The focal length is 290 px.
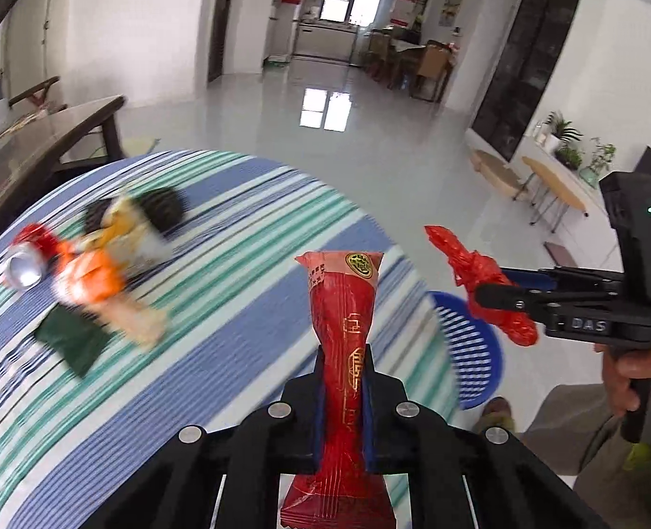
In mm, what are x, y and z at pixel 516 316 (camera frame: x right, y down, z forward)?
(145, 38, 184)

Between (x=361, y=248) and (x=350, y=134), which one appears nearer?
(x=361, y=248)

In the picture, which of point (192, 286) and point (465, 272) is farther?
point (192, 286)

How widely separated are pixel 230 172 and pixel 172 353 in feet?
0.91

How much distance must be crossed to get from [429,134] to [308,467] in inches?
103.11

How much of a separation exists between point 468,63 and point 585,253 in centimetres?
309.7

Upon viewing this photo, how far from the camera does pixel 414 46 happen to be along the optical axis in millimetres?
2871

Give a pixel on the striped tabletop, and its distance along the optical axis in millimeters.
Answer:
(232, 309), 237 millimeters

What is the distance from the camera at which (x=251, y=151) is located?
1.43 metres

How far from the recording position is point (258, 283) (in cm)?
26.1

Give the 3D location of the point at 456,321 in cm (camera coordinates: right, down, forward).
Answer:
(30.0, 12.9, 60.9)

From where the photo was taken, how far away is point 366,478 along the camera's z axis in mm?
74

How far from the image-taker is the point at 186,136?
4.906ft

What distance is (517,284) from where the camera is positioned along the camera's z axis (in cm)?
20.9

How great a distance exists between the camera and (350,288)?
11.4cm

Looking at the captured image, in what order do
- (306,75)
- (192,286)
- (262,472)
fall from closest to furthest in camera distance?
1. (262,472)
2. (192,286)
3. (306,75)

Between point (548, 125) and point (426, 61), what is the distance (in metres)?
2.10

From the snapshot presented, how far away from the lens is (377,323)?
0.25 meters
